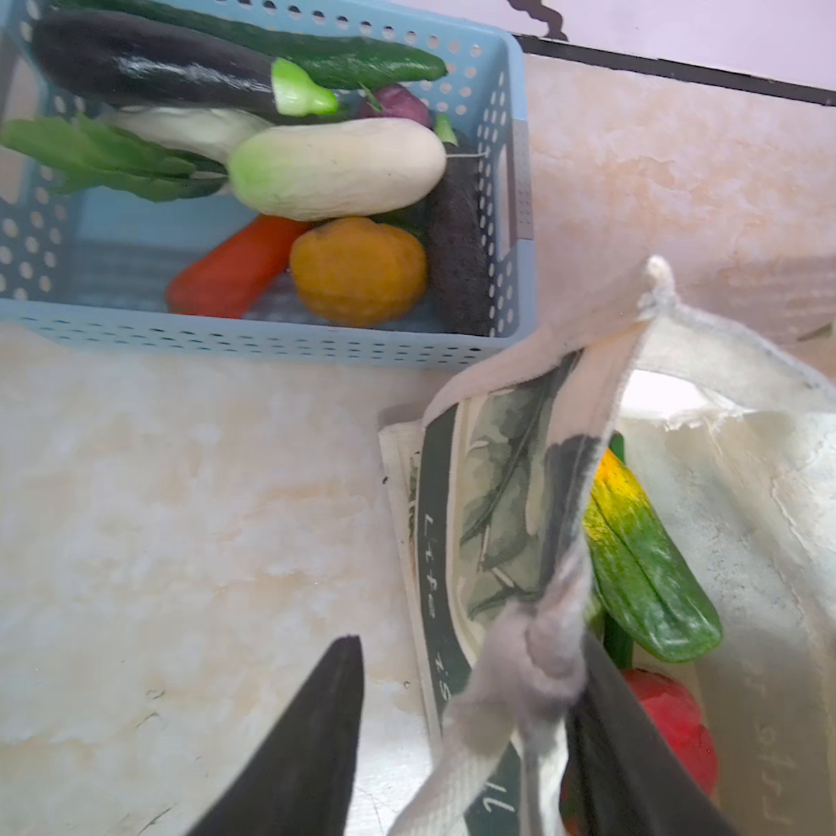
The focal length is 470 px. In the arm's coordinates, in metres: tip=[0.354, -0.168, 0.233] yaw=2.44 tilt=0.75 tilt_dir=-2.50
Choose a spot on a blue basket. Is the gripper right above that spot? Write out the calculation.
Blue basket: pixel (67, 265)
Going straight down, the gripper lands at: (453, 668)
Error right in the image ~ -0.203 m
Error up in the image ~ 0.178 m
Image right, in the arm's axes = (cos(yaw), sin(yaw)) = (cos(2.44), sin(2.44)) = (-0.764, 0.645)
Image up, in the arm's axes = (-sin(yaw), cos(yaw)) = (-0.645, -0.764)
Move = error right * image right + error up * image up = -0.203 * (-0.764, 0.645) + 0.178 * (-0.645, -0.764) = (0.040, -0.267) m
New position = tip + move = (0.354, -0.168) + (0.040, -0.267) = (0.394, -0.435) m
Distance to move = sqrt(0.040**2 + (-0.267)**2) = 0.270 m
Lined up (within 0.02 m)? 0.270 >= 0.02, so no
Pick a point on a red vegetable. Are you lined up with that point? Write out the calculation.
Red vegetable: pixel (220, 285)
Going straight down, the gripper lands at: (453, 668)
Error right in the image ~ -0.106 m
Error up in the image ~ 0.161 m
Image right, in the arm's axes = (cos(yaw), sin(yaw)) = (cos(2.44), sin(2.44)) = (-0.764, 0.645)
Image up, in the arm's axes = (-sin(yaw), cos(yaw)) = (-0.645, -0.764)
Move = error right * image right + error up * image up = -0.106 * (-0.764, 0.645) + 0.161 * (-0.645, -0.764) = (-0.023, -0.191) m
New position = tip + move = (0.354, -0.168) + (-0.023, -0.191) = (0.331, -0.359) m
Distance to move = sqrt((-0.023)**2 + (-0.191)**2) = 0.192 m
Lined up (within 0.02 m)? 0.192 >= 0.02, so no
